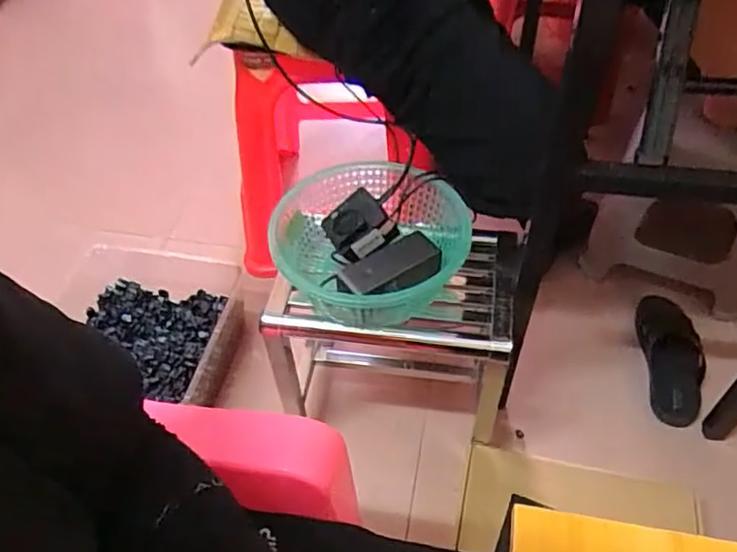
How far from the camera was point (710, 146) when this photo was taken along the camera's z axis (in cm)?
107.6

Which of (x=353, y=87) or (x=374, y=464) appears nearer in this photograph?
(x=353, y=87)

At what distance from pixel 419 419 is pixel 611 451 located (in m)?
0.325

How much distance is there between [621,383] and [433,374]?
13.70 inches

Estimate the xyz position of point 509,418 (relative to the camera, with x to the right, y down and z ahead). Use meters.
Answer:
(0.246, 0.250, 1.048)

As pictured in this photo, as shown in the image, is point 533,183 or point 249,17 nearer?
point 533,183

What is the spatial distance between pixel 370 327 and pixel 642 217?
2.068 feet

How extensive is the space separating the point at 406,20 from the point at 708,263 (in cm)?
73.6

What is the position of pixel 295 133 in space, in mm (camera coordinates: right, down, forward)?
(-171, -333, 1449)

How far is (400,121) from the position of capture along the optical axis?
873 mm

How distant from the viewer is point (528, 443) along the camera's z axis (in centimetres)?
102.4

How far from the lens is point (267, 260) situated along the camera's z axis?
1233 mm

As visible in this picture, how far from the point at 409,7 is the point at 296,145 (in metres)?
0.769

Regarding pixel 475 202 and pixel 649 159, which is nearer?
pixel 649 159

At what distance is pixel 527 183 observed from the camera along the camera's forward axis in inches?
31.33

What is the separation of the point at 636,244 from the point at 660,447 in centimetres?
38.5

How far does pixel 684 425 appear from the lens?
99.1 cm

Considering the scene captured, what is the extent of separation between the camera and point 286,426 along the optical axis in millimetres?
447

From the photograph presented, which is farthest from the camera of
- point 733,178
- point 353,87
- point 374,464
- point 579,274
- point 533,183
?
point 579,274

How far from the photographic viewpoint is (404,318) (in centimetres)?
76.0

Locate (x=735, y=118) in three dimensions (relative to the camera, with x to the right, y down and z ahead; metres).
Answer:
(0.616, -0.264, 1.027)

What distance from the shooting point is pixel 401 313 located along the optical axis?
2.503ft

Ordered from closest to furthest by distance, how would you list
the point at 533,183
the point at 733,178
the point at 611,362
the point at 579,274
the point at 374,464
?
the point at 733,178, the point at 533,183, the point at 374,464, the point at 611,362, the point at 579,274
